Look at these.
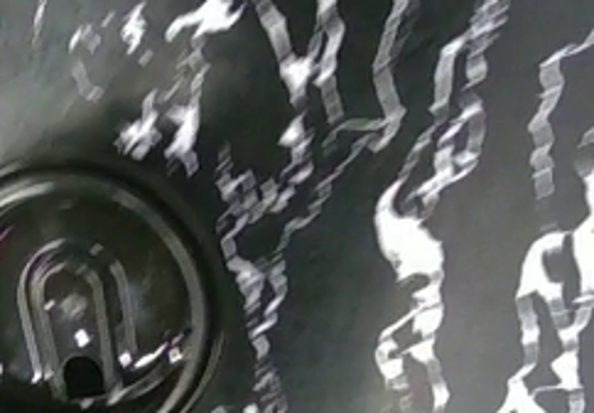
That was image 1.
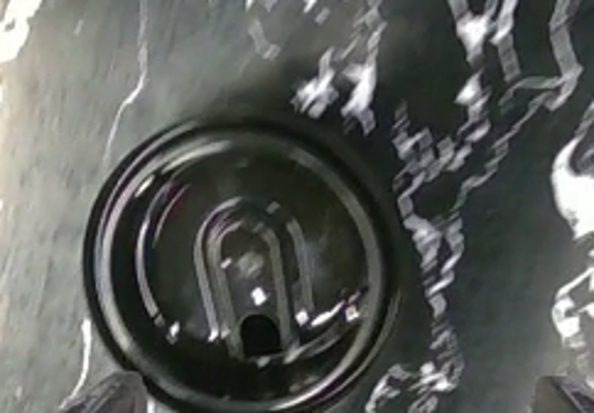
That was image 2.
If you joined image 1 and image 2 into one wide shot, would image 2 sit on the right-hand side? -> No.
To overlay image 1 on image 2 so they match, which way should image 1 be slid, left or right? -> Right.
